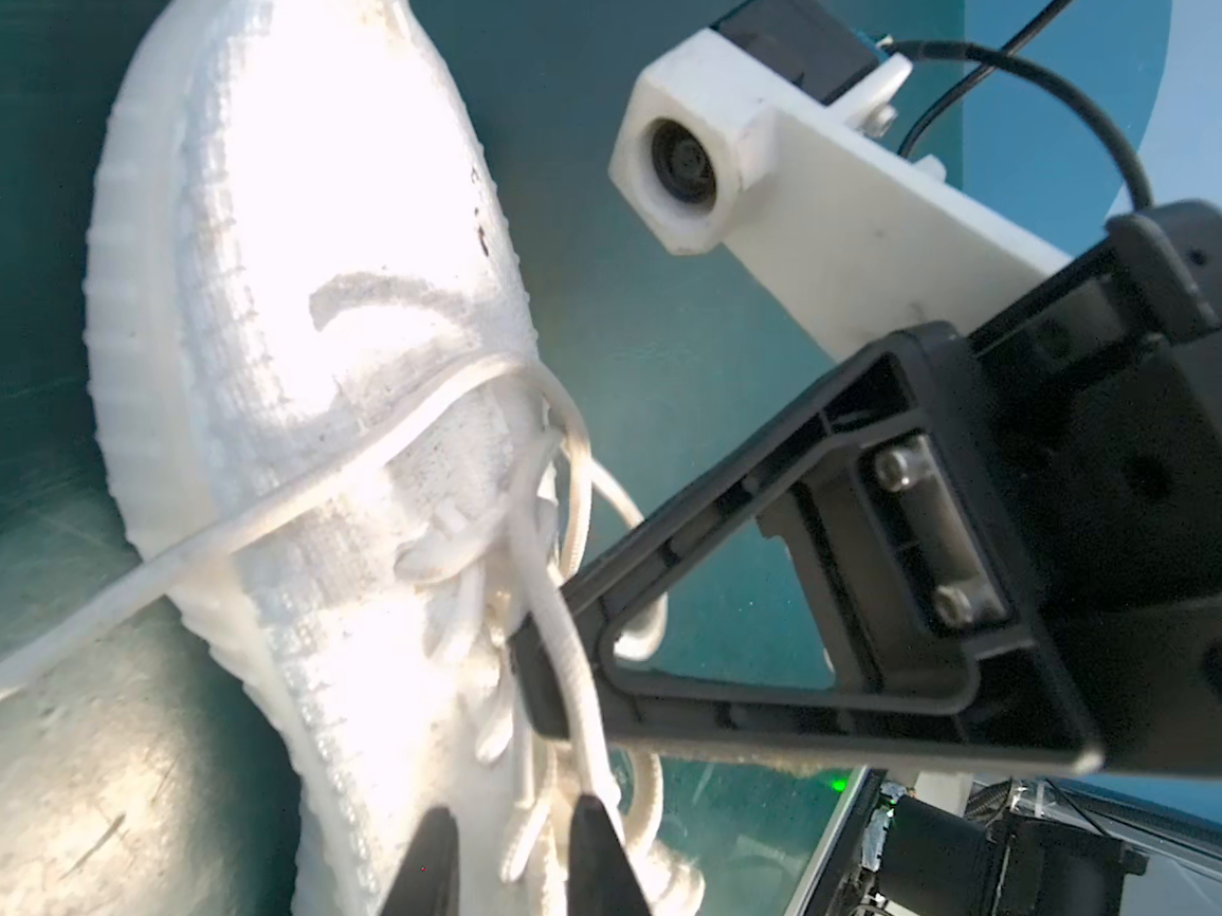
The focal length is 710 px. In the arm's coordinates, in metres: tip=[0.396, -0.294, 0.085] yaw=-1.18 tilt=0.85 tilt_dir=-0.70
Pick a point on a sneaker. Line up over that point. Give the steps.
Sneaker: pixel (306, 266)
Where the gripper would land: (361, 729)
Error right in the picture ~ -0.005 m
Error up in the picture ~ 0.070 m
Picture right, in the arm's axes = (cos(yaw), sin(yaw)) = (cos(-1.18), sin(-1.18)) = (0.381, -0.925)
Picture up, in the arm's axes = (-sin(yaw), cos(yaw)) = (0.925, 0.381)
Move = error right * picture right + error up * picture up = -0.005 * (0.381, -0.925) + 0.070 * (0.925, 0.381) = (0.063, 0.031) m
Target = tip + move = (0.396, -0.294) + (0.063, 0.031) = (0.459, -0.263) m
Length of the move = sqrt(0.063**2 + 0.031**2) = 0.070 m
Lined up before moving (within 0.02 m)? 0.070 >= 0.02, so no
